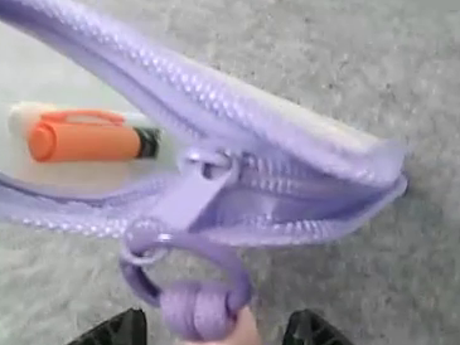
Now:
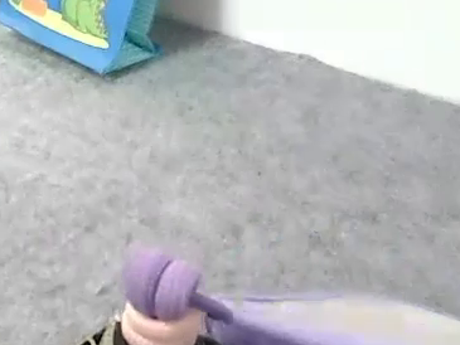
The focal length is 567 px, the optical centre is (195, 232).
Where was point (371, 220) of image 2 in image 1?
[458, 55]
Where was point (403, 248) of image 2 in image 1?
out of view
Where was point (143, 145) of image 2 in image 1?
[159, 14]
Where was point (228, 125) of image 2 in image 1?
out of view
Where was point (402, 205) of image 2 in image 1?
out of view
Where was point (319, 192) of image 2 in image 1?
[386, 31]
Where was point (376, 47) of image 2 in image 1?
out of view
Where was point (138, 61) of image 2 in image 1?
out of view
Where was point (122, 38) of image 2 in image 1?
out of view
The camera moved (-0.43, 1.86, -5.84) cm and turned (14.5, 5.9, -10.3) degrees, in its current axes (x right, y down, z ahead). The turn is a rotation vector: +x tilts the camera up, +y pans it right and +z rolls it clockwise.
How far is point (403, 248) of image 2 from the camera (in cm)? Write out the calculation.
In image 1: out of view, so can't triangulate
Depth by eye ≈ 36.6 cm
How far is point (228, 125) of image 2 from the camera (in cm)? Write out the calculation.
In image 1: out of view, so can't triangulate
Depth by eye ≈ 48.3 cm
